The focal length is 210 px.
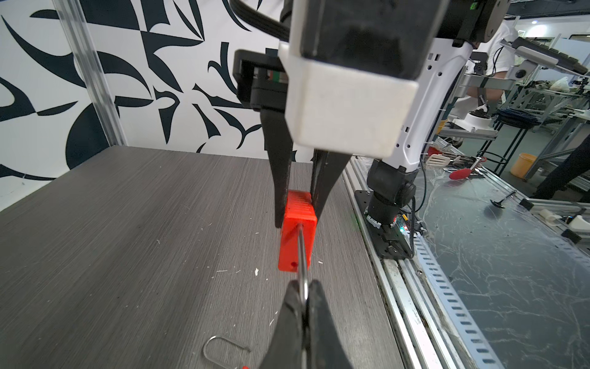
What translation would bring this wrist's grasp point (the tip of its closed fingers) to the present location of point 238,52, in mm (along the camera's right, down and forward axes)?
(-37, -119, 27)

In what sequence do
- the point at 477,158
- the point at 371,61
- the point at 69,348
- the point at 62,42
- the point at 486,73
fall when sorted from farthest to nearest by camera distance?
1. the point at 477,158
2. the point at 486,73
3. the point at 62,42
4. the point at 69,348
5. the point at 371,61

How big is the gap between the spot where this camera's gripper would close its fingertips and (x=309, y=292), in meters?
0.013

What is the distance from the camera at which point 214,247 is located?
1.243ft

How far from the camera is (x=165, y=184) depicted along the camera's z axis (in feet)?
1.677

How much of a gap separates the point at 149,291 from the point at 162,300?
1.14 inches

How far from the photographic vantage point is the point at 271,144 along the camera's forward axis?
128 millimetres

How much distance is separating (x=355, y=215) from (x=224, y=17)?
0.580 m

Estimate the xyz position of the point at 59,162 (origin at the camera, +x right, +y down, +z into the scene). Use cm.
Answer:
(-61.5, -3.1, 51.8)

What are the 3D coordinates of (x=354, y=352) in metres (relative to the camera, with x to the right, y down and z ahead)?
(0.068, 0.220, 0.275)

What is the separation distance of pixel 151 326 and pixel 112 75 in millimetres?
660

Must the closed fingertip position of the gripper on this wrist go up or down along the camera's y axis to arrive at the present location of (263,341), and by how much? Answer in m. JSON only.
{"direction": "down", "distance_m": 0.153}

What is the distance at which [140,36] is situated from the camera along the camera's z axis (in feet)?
1.799

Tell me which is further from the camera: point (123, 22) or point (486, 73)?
point (486, 73)

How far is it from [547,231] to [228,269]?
0.760m

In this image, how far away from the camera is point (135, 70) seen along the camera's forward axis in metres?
0.588

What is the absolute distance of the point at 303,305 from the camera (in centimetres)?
7.8

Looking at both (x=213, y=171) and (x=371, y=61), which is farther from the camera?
(x=213, y=171)

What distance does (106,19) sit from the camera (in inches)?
20.78

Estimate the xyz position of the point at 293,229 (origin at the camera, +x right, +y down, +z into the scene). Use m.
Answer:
(-0.006, 0.030, 0.125)

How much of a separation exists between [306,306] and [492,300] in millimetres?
449

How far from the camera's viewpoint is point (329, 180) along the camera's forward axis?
5.41 inches

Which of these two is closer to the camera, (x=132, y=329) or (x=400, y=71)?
(x=400, y=71)

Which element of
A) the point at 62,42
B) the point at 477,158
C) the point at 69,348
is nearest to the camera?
the point at 69,348

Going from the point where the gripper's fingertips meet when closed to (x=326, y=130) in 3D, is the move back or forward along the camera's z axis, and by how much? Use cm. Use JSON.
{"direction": "back", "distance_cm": 4.0}

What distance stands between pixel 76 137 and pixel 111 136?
0.099 meters

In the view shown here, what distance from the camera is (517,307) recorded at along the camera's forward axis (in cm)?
34.6
